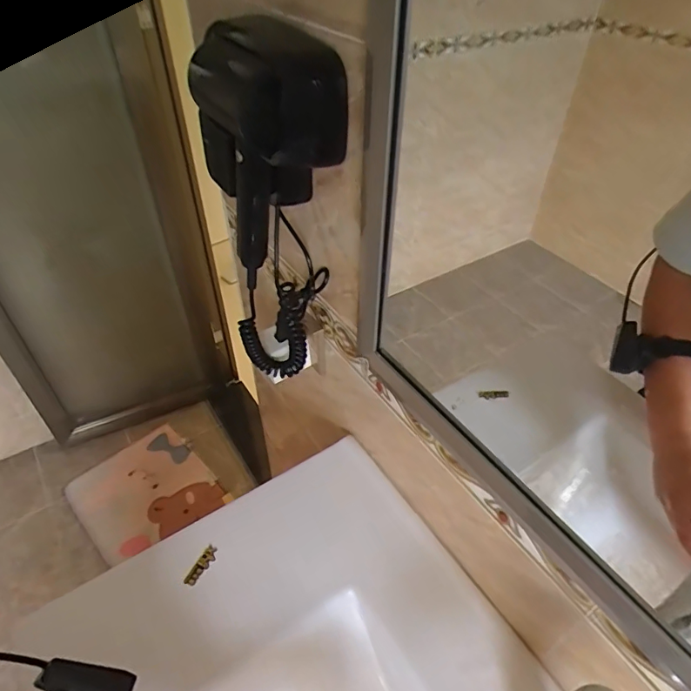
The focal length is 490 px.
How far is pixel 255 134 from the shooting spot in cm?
44.0

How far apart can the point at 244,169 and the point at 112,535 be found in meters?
1.40

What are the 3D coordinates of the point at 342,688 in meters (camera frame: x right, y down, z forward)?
(-0.003, 0.383, 0.545)

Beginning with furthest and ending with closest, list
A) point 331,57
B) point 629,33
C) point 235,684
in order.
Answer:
point 629,33 → point 235,684 → point 331,57

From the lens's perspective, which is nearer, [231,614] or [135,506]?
[231,614]

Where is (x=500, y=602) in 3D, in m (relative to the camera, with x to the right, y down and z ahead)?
(0.169, 0.279, 0.531)

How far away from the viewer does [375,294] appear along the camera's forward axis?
0.50m

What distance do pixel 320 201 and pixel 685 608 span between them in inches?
20.46

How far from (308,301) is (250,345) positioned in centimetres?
9.4

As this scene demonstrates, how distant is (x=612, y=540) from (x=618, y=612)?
0.647ft

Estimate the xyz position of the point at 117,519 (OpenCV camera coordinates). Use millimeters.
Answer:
(-707, 537, 1513)

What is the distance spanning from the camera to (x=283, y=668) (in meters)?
0.53

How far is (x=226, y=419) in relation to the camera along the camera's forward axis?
1900mm

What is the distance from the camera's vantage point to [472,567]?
0.56m

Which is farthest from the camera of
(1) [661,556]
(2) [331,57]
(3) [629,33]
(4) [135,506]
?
(3) [629,33]

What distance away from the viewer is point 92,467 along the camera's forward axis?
163.9 centimetres

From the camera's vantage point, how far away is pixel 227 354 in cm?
185.6

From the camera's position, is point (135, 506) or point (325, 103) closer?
point (325, 103)

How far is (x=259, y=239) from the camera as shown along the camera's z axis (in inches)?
21.58

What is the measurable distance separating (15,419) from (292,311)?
56.76 inches

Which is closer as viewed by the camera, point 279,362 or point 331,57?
point 331,57

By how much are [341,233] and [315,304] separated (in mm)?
149

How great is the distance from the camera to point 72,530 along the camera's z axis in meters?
1.50
